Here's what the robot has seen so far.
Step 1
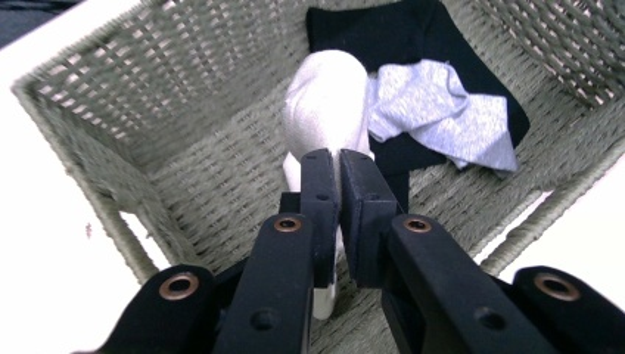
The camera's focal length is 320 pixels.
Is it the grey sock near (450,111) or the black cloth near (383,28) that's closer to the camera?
grey sock
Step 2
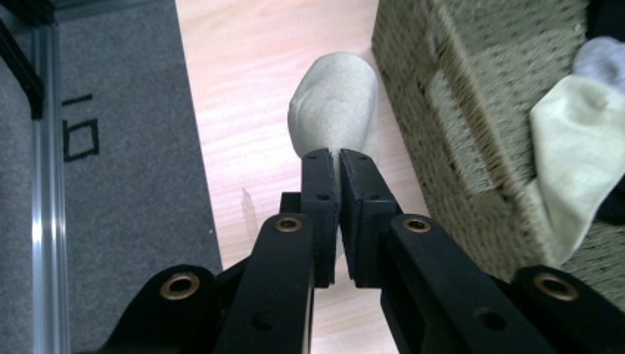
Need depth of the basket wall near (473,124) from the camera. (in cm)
17.0
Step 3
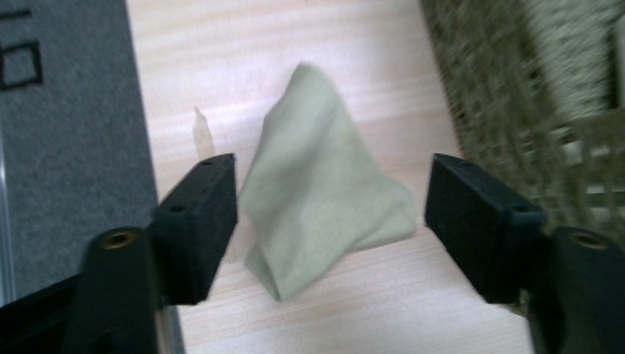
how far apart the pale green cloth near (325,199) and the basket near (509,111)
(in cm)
9.8
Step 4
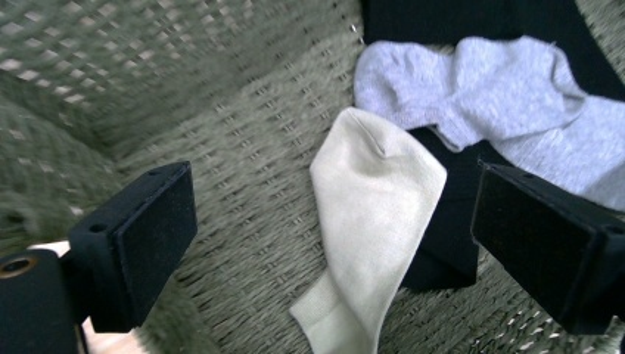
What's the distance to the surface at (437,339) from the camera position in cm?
20.0
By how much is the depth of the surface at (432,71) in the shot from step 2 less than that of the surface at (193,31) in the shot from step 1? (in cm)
4.5
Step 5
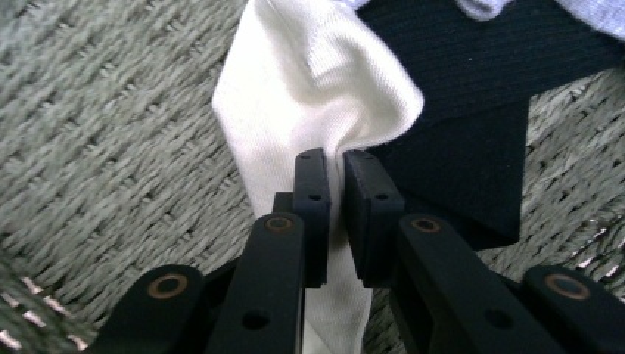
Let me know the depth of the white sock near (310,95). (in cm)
9.8
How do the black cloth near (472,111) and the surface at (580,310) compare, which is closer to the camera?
surface at (580,310)
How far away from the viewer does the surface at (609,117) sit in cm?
13.0
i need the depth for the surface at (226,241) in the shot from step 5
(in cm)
13.1
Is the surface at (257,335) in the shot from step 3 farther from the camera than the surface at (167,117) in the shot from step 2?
no
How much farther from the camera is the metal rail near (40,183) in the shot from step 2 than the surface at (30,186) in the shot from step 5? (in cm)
83.0
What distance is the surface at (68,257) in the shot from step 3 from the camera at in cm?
78.6
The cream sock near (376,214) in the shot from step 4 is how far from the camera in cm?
18.6
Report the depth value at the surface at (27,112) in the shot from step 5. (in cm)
11.7
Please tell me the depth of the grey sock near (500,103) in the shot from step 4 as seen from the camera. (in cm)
19.3
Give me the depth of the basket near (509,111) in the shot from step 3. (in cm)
14.5
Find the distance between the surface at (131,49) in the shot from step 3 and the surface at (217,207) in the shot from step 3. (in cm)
96.1
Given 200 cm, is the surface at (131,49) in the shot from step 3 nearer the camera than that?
yes
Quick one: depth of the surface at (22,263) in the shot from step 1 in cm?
28.0
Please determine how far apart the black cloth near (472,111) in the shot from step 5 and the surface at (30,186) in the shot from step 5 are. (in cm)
16.8
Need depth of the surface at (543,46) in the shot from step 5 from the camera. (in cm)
11.0
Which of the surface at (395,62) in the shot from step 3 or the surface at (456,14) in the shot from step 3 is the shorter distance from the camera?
surface at (456,14) in the shot from step 3
